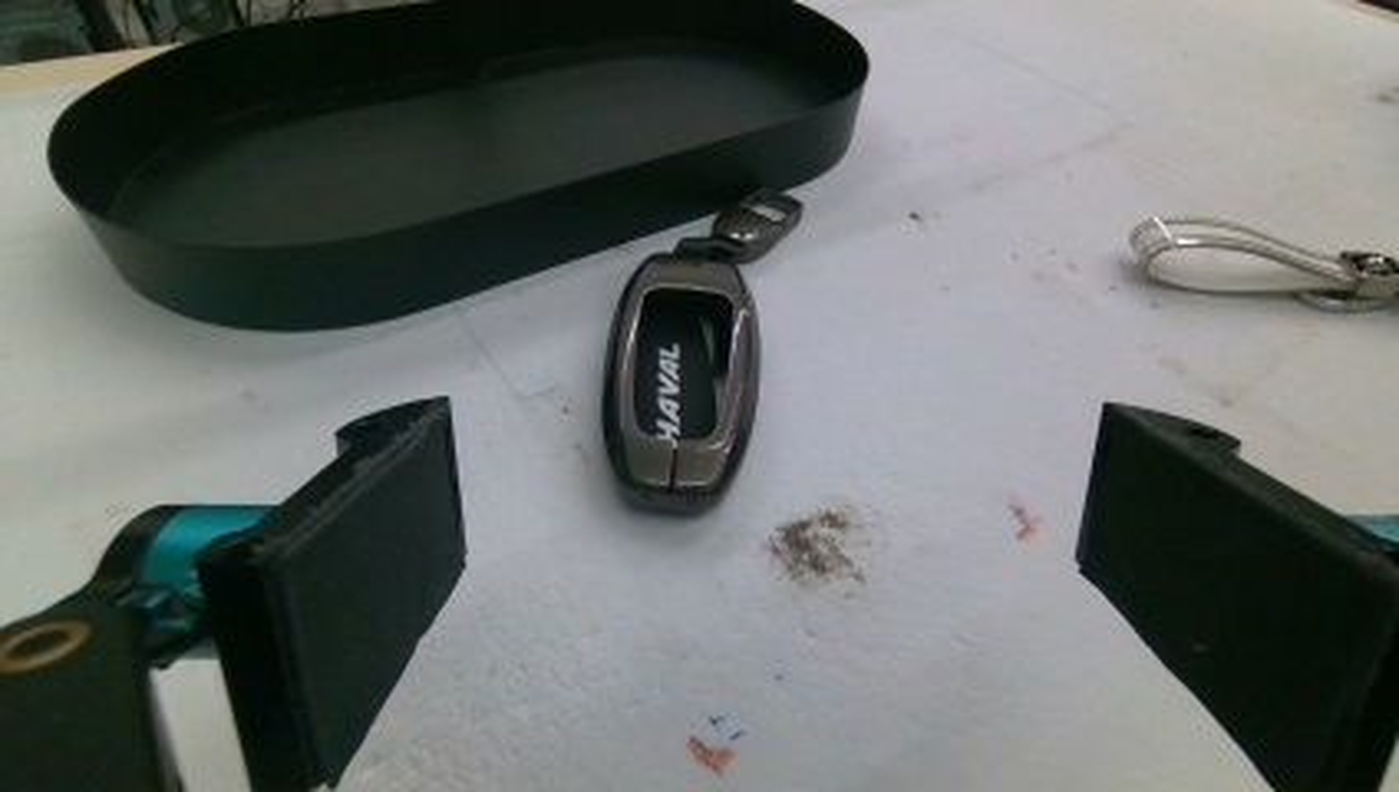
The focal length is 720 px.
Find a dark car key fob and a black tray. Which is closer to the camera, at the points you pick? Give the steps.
Dark car key fob: at (681, 348), depth: about 20.3 cm
Black tray: at (331, 169), depth: about 26.8 cm
Depths: 20.3 < 26.8
Closer to the camera: dark car key fob
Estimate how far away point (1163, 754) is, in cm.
14.6
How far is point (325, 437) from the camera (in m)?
0.186
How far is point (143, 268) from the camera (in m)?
0.201
